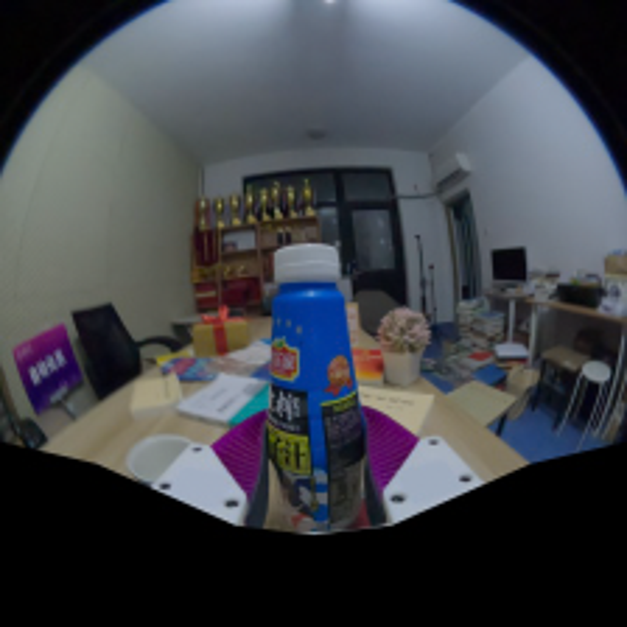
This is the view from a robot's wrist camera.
the blue plastic bottle at (312, 379) camera depth: 10.2 centimeters
the point at (183, 205) range from camera: 275.8 centimeters
nearer to lens (the point at (286, 337) / the black chair at (113, 348)): the point at (286, 337)
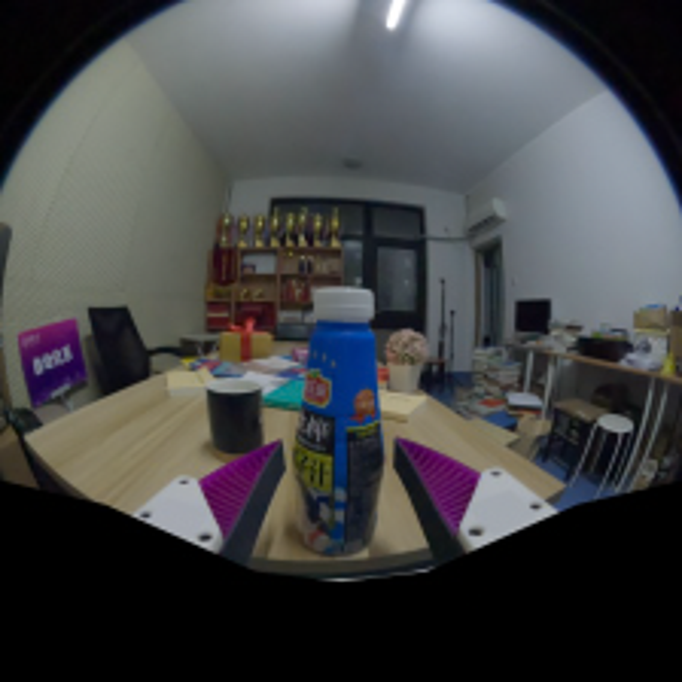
the black chair at (123, 342) camera depth: 130.7 centimeters
the dark cup at (235, 412) range from camera: 30.6 centimeters
nearer to lens (the blue bottle at (339, 427) / the point at (281, 175)): the blue bottle at (339, 427)
